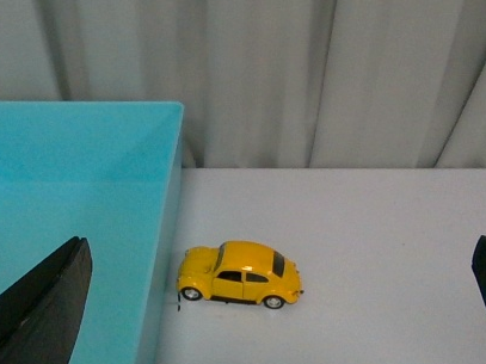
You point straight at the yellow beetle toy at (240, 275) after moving 0.2 centimetres left and 21.9 centimetres down.
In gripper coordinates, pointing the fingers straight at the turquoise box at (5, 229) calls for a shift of 23.6 centimetres left and 24.5 centimetres down.
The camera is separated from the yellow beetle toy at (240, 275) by 38.7 centimetres.
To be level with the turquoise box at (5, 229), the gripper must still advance 28.9 centimetres.
